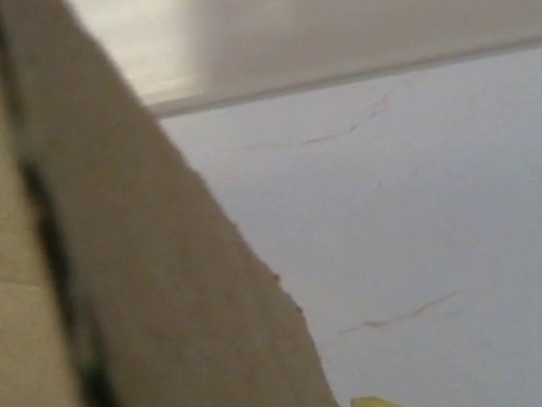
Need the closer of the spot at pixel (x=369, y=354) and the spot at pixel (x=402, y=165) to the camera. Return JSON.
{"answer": "spot at pixel (x=369, y=354)"}
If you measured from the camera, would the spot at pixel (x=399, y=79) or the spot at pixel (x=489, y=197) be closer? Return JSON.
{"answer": "spot at pixel (x=489, y=197)"}
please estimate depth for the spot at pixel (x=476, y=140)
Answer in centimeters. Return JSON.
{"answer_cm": 38.5}
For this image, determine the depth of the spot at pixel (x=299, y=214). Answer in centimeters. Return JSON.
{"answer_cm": 39.4}
